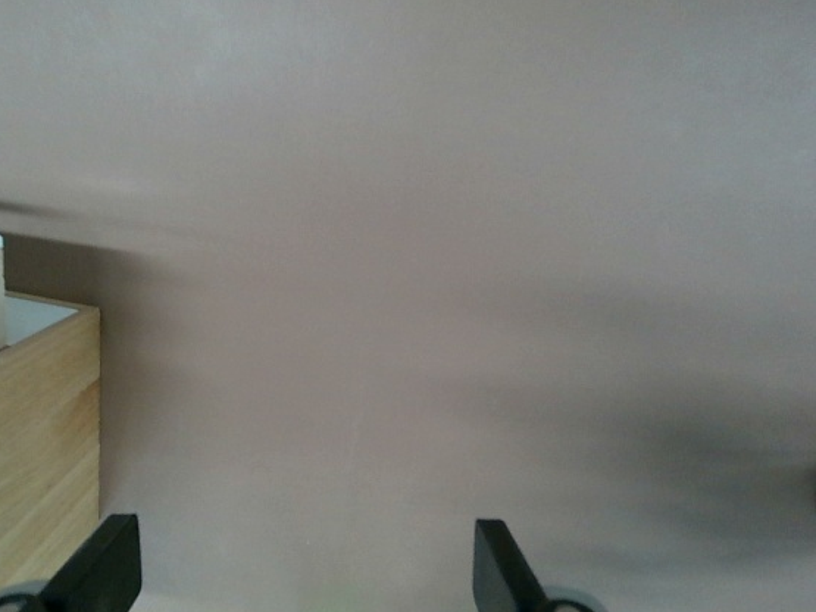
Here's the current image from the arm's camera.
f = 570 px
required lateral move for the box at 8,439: left
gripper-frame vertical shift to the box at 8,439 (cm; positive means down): 6.3
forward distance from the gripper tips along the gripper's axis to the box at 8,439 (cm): 27.5
